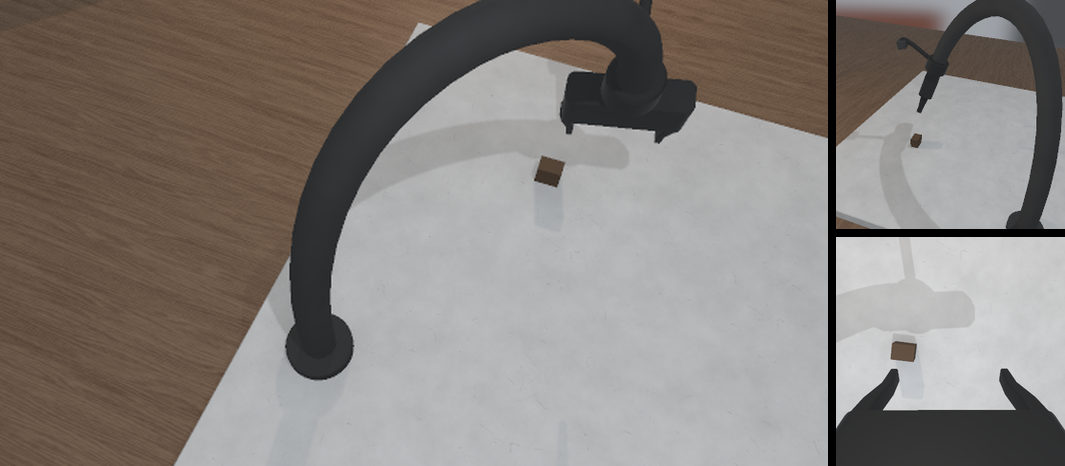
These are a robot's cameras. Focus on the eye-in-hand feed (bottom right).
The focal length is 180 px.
| direct distance the block at pixel 903,351–point 1031,351 (millimeters) | 238 |
| farther from lens, the block at pixel 903,351 or point 1041,311 | point 1041,311 |
| viewer distance to point 967,395 (millimeters) | 350 |
| lens-to-point 1031,351 distance (millimeters) | 349 |
| point 967,395 to point 1041,311 straight line (millimeters) | 209 |
| point 1013,278 depth value (millimeters) | 324 |
| point 849,358 range from camera (millimeters) | 317 |
